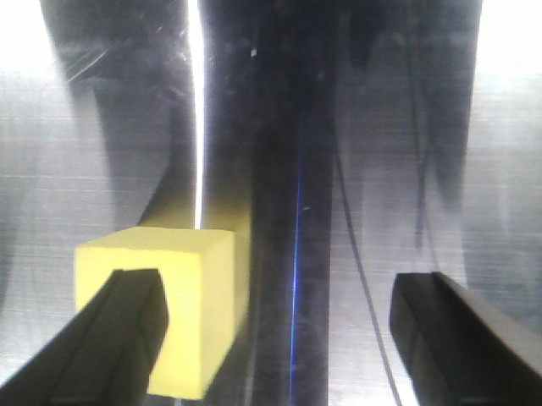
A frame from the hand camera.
Q1. Need to know the nearer one: the spot at (113, 56) or the spot at (118, 355).
A1. spot at (118, 355)

Q2. How far away from the viewer does the spot at (472, 392) sit in centimetres? Just the number.
A2. 7.3

Q3. Please tell me the depth of the spot at (344, 80) as seen from the camera. (in centimetres) Just the number.
A3. 22.0

Q4. Tell me the distance from the viewpoint to the spot at (96, 207). (in centimetres) Just the number.
A4. 24.3

Q5. Is the spot at (289, 302) more distant from the camera than 50 cm? Yes or no?
A5. No.

Q6. Depth reading at the spot at (289, 55) in centimetres? Just the number.
A6. 22.2

